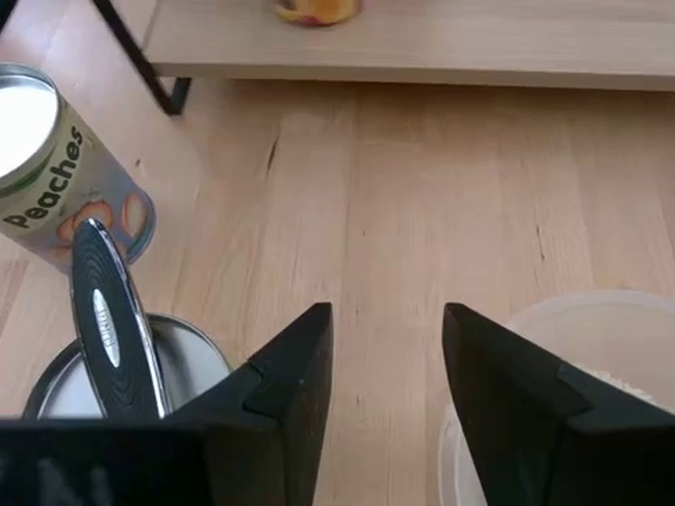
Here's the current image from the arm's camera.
What left-right shift would put the TCP in line with the bowl at x=633, y=367? Round it. 5 inches right
To aim the TCP right at the bowl at x=633, y=367, is that up or down in the image? Down
Report the distance the bowl at x=633, y=367 lies ahead of the fingertips along the gripper's heading. Round it. About 3 inches
